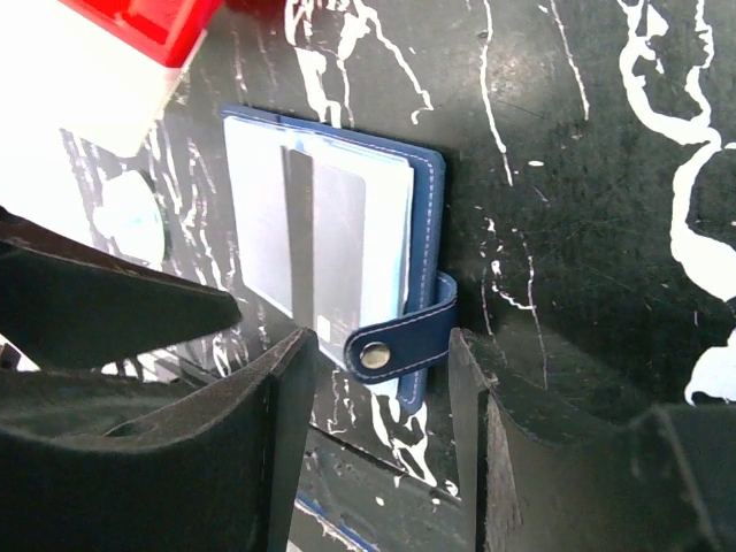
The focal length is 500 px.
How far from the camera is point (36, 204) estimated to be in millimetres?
659

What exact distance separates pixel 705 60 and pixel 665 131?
1.6 cm

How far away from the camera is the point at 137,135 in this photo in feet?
1.027

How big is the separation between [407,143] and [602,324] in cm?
8.9

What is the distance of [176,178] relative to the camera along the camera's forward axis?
1.196 feet

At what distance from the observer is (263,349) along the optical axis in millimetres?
327

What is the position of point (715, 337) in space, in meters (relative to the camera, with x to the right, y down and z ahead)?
(0.083, 0.015, 0.112)

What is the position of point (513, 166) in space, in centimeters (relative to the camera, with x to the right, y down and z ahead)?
(4.3, -3.2, 14.4)

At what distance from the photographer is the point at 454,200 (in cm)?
16.6

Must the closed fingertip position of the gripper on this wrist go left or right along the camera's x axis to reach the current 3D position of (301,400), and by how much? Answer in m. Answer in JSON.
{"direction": "left", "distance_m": 0.020}

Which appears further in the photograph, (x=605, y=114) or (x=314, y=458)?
(x=314, y=458)

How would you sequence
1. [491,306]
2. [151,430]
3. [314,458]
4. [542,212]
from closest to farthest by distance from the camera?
[151,430] < [542,212] < [491,306] < [314,458]

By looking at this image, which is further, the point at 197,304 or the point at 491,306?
the point at 197,304

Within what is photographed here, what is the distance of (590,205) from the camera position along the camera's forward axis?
0.128 metres

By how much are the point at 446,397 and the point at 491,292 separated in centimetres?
5.4

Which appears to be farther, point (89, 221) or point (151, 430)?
point (89, 221)

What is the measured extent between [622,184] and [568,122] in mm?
22

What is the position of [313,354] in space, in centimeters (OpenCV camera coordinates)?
(-1.6, 2.3, 14.6)

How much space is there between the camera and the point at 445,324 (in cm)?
16.9

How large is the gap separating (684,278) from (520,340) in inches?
2.20

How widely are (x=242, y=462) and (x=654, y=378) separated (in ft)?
0.348

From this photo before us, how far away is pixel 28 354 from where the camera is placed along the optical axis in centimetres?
18.6

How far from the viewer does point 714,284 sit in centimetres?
10.9

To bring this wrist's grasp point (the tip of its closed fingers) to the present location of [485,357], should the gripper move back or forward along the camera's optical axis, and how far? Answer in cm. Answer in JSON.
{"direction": "back", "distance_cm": 3.4}

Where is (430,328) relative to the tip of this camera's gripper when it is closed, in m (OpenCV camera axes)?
(0.018, -0.002, 0.017)

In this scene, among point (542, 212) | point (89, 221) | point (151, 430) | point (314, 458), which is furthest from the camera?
point (89, 221)

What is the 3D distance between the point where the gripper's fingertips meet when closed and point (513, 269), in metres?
0.047
